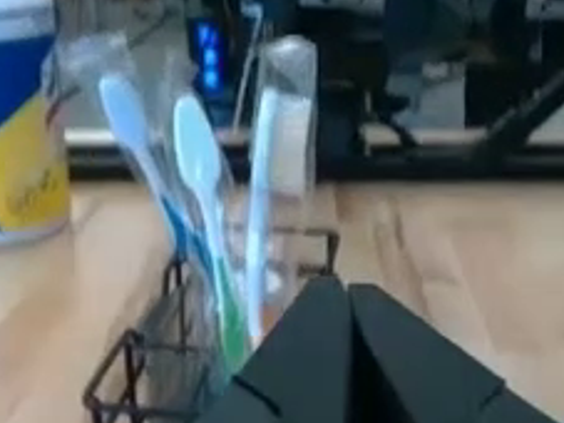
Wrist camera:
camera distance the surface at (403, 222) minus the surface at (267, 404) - 58.6 cm
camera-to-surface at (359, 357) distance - 8.6 cm
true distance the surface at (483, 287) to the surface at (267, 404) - 50.1 cm
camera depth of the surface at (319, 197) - 71.3 cm
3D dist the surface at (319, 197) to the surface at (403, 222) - 8.9 cm
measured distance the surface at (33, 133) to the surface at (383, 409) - 56.7 cm
